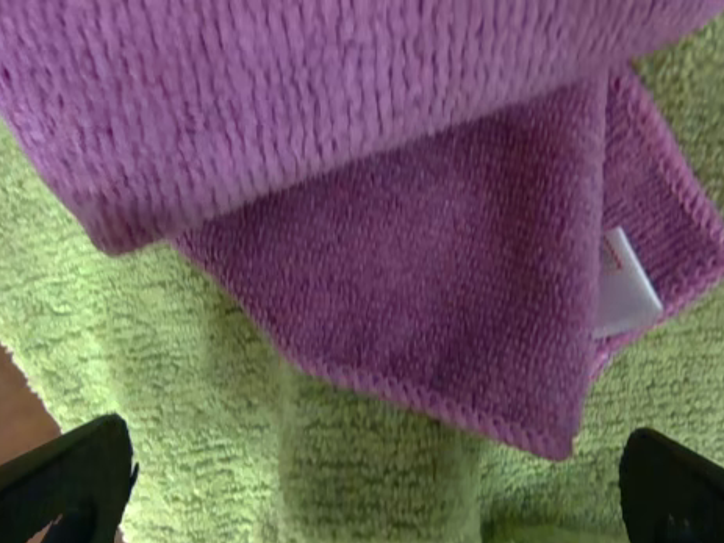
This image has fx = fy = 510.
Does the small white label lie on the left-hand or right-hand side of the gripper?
Right.
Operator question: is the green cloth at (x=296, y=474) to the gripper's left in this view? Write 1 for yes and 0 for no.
1
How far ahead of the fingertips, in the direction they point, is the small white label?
0.6 inches.
